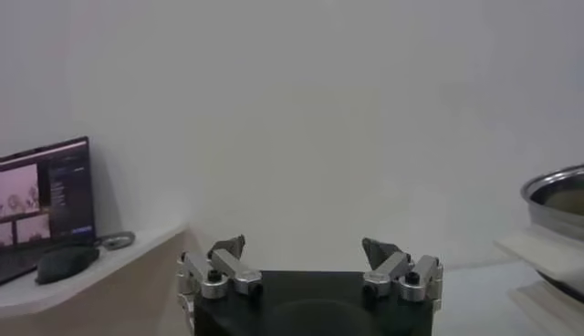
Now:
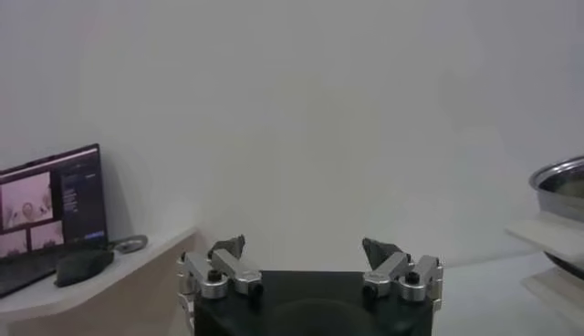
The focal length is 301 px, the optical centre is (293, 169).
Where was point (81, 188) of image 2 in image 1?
[69, 181]
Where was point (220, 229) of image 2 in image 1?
[210, 227]
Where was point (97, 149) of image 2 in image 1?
[86, 142]
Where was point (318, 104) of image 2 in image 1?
[312, 103]
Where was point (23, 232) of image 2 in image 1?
[9, 224]
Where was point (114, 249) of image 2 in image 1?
[100, 246]
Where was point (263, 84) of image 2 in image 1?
[257, 81]
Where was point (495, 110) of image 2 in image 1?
[491, 115]
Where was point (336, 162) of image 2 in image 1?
[329, 162]
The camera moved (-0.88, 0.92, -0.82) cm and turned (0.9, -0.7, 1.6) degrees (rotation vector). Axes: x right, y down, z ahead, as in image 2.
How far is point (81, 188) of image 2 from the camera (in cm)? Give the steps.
Match in image 1: (69, 181)
Lens distortion: small
With the camera's turn undone = (69, 181) rotated by (-0.9, 0.7, -1.6) degrees = (75, 192)
Shift in x = 75 - 81 = -6 px, too small to triangulate
Depth ≈ 73.4 cm
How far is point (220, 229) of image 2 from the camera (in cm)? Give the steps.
Match in image 1: (210, 227)
Lens distortion: small
With the camera's turn undone = (210, 227) rotated by (-0.9, 0.7, -1.6) degrees = (215, 234)
Shift in x = 215 - 220 = -5 px, too small to triangulate
Depth ≈ 72.1 cm
